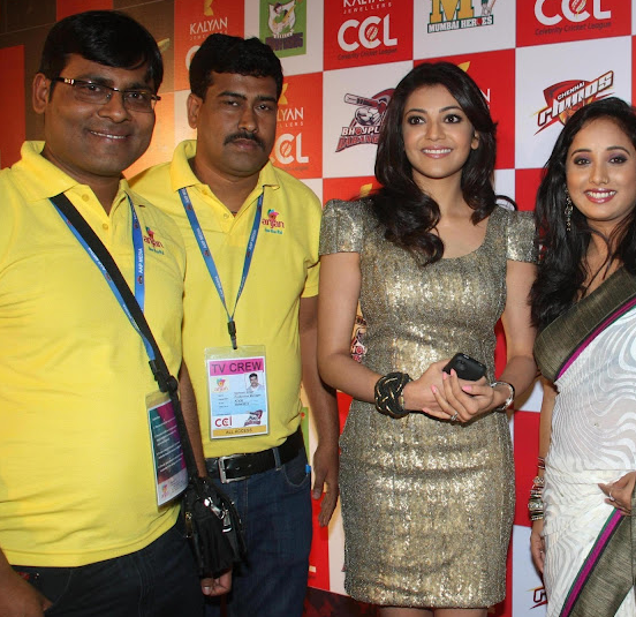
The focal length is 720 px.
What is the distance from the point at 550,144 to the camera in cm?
229

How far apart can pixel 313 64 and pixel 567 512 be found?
183 cm

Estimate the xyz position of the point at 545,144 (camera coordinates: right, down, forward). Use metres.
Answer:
(0.72, -0.52, 2.29)

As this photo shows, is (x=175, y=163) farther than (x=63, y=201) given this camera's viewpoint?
Yes

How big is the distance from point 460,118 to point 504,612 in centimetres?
164

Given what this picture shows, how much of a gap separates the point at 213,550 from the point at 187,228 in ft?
2.82

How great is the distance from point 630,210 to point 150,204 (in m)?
1.18

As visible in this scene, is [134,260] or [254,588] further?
[254,588]

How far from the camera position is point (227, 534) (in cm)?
149

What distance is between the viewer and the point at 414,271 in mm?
1789

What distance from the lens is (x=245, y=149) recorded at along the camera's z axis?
1.99 meters

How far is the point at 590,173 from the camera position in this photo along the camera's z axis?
1.78 meters

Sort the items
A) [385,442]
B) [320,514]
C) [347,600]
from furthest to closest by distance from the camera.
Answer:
1. [347,600]
2. [320,514]
3. [385,442]

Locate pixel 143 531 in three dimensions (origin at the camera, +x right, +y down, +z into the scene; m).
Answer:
(-0.33, 0.42, 1.36)

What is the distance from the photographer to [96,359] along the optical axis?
4.31ft

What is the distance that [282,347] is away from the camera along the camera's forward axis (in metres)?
1.97

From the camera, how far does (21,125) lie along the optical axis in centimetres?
352

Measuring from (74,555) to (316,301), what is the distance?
110 centimetres

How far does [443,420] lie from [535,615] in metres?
1.03

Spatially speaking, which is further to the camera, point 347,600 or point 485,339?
point 347,600

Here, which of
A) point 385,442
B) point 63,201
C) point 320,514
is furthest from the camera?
point 320,514

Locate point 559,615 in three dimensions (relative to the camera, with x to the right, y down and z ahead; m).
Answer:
(0.58, 0.74, 1.72)

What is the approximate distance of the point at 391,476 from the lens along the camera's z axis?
179 cm
